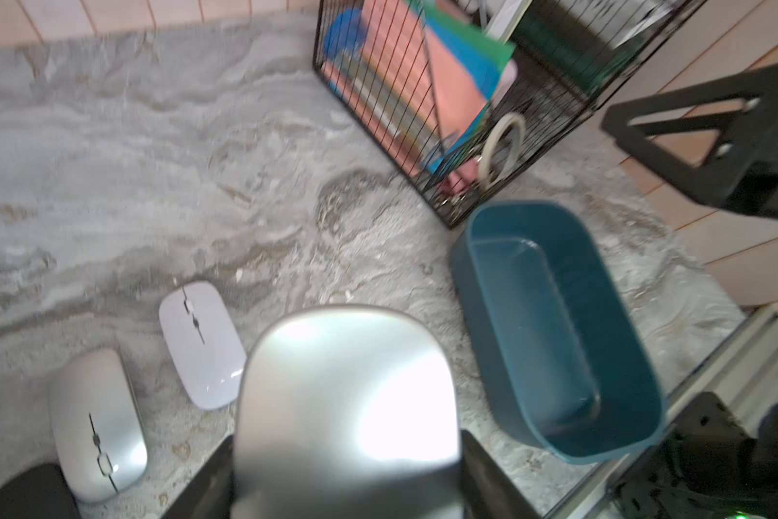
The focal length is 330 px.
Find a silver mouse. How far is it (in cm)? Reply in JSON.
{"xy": [343, 394], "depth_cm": 7.5}
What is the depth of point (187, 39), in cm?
44.6
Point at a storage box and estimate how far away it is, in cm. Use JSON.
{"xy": [545, 324], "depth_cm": 39.0}
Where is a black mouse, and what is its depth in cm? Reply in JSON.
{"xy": [30, 506], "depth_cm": 23.7}
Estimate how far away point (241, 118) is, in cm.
41.6
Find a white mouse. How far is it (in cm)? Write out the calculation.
Pixel: (199, 344)
Endpoints: (179, 287), (229, 403)
Apparent size = sqrt((229 - 179)^2 + (403 - 287)^2) = 126 px
Real size: about 11.1 cm
Distance = focal length * real size / apparent size = 330 * 11.1 / 126 = 29.1 cm
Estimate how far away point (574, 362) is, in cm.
37.8
